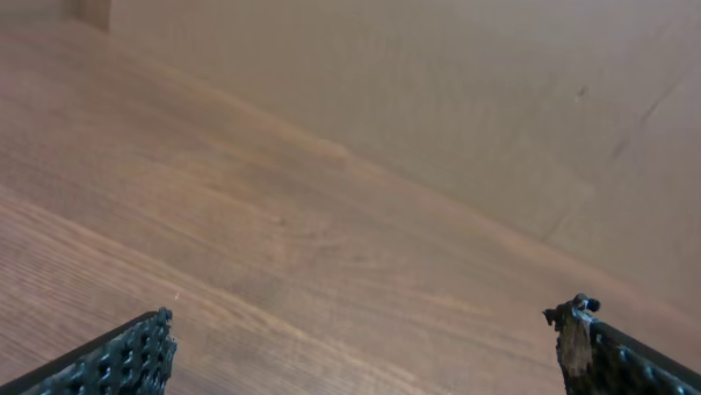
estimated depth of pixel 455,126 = 59.0 centimeters
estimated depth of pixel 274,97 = 62.1 centimeters
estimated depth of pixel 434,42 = 54.5 centimeters
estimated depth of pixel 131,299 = 26.9 centimeters
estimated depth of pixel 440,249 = 48.7 centimeters
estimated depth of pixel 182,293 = 28.9 centimeters
